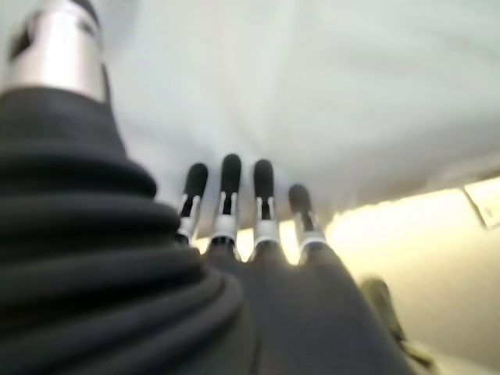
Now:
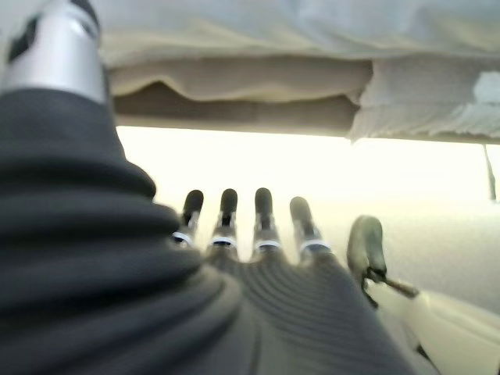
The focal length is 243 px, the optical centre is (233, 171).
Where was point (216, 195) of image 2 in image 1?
hidden
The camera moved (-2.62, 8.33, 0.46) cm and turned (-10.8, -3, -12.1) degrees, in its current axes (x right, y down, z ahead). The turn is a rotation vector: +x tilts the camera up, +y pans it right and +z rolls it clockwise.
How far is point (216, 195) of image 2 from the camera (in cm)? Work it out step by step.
Match in image 1: hidden, so can't triangulate
Depth: about 45.6 cm
